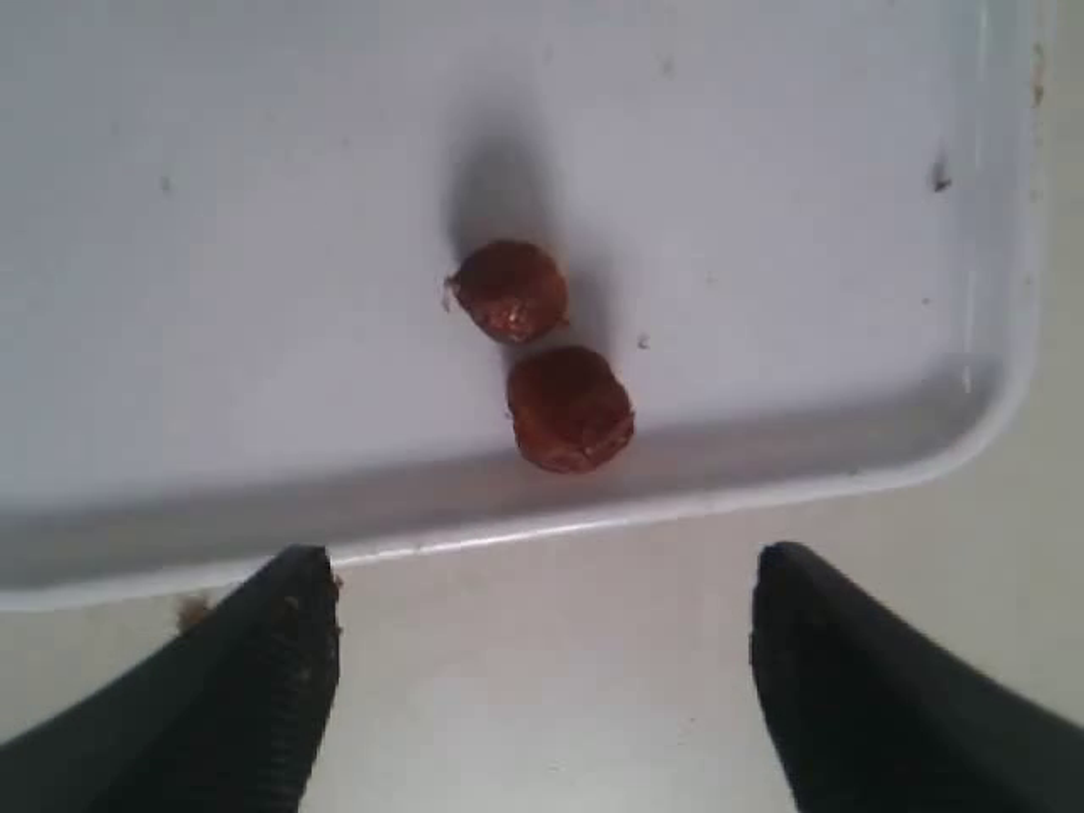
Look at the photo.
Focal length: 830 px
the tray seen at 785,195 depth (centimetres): 18.4
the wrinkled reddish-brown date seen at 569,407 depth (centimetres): 17.1
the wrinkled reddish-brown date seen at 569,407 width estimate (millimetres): 25
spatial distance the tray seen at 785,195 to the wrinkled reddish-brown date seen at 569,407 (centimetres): 6.7
